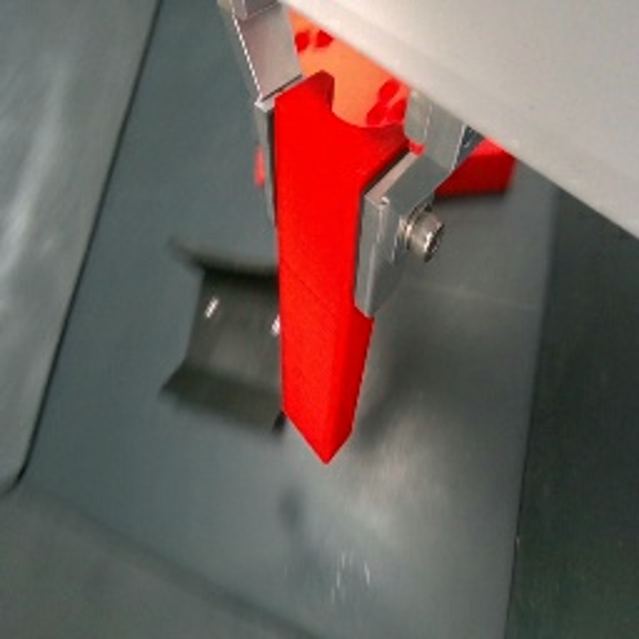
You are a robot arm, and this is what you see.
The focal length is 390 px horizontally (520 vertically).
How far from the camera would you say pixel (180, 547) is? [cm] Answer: 37.6 cm
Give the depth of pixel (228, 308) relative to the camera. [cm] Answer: 40.2 cm
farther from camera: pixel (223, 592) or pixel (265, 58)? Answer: pixel (223, 592)
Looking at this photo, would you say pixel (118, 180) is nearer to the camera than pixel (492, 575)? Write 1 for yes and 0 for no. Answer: 0
